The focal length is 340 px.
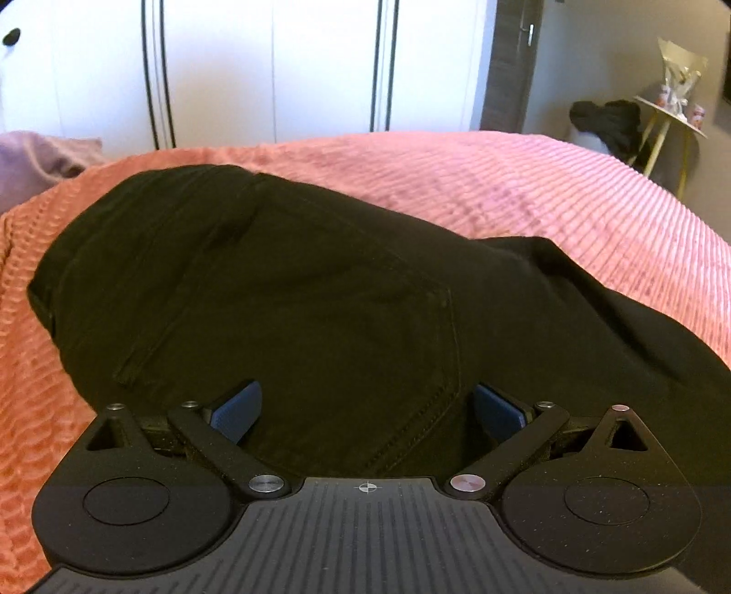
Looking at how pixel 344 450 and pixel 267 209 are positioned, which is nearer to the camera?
pixel 344 450

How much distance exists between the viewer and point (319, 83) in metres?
1.029

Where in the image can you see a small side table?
(672, 119)

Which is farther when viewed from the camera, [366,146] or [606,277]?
[366,146]

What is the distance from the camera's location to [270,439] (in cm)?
15.2

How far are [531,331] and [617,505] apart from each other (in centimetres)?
15.6

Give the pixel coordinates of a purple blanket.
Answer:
(41,156)

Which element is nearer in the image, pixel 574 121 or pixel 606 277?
pixel 606 277

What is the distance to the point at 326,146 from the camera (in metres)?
0.467

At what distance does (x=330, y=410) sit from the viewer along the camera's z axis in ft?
0.521

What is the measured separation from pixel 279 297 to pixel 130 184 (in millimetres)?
159

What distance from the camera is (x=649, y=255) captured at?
0.326 m

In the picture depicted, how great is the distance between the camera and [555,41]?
1.636m

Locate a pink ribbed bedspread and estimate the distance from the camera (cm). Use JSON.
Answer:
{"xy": [548, 192], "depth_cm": 41.0}

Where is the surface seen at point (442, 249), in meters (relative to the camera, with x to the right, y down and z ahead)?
(0.047, -0.034, 0.211)

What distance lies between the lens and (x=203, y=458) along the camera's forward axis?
69mm

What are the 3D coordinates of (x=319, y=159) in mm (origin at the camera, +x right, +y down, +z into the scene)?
(-64, -194, 436)

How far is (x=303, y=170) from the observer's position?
1.344 ft

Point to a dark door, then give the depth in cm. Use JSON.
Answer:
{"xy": [507, 64], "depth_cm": 207.9}

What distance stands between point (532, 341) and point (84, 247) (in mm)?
291

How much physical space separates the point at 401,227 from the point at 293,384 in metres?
0.115
